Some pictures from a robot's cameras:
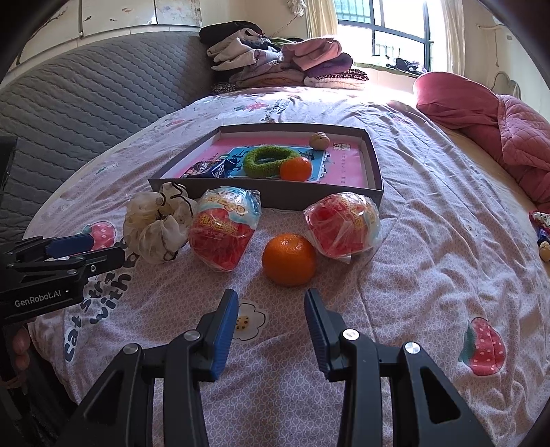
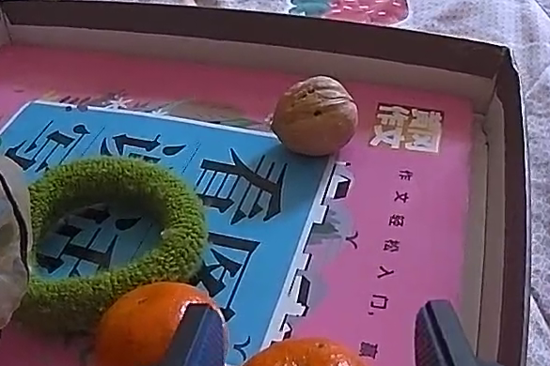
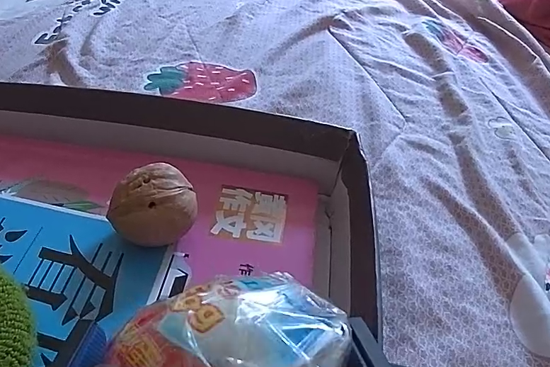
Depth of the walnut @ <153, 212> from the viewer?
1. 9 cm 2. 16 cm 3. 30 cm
2
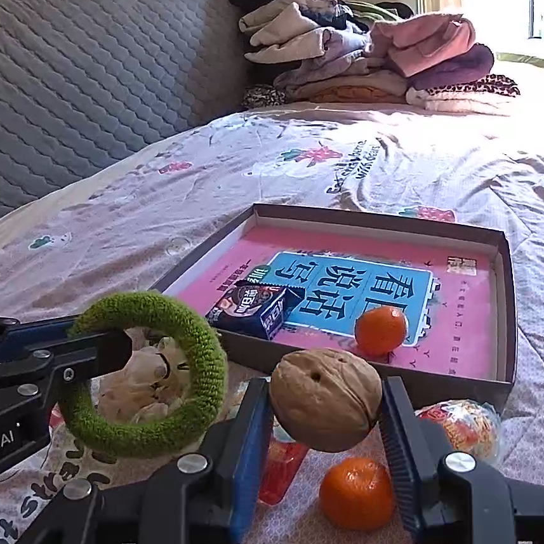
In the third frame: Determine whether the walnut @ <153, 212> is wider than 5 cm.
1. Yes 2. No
2
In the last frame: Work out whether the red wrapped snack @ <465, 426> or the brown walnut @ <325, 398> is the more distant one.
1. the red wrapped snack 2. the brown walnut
1
